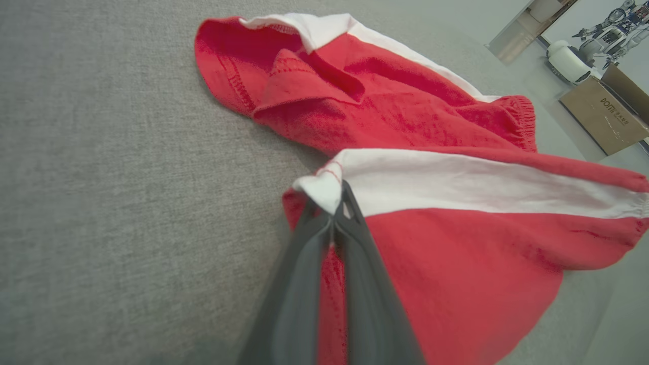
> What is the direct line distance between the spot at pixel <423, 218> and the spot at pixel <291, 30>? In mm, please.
approx. 142 millimetres
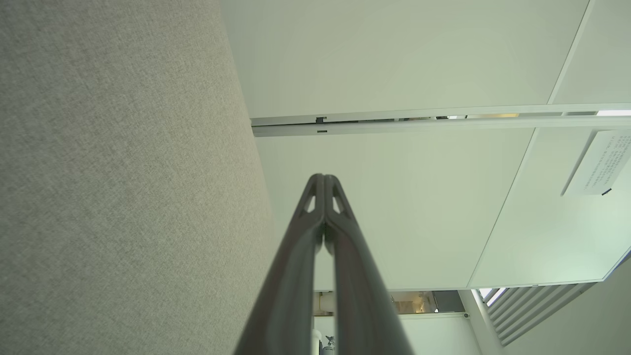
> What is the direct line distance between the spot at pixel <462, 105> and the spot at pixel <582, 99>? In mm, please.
approx. 389 millimetres
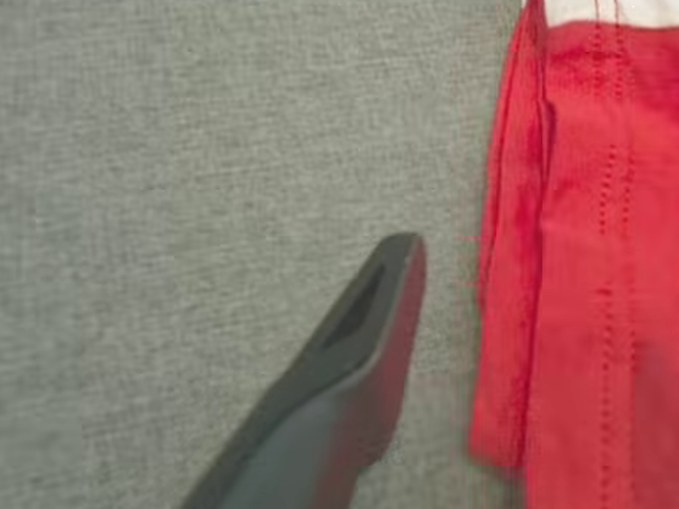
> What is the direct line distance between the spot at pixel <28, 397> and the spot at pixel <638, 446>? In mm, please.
approx. 100 millimetres
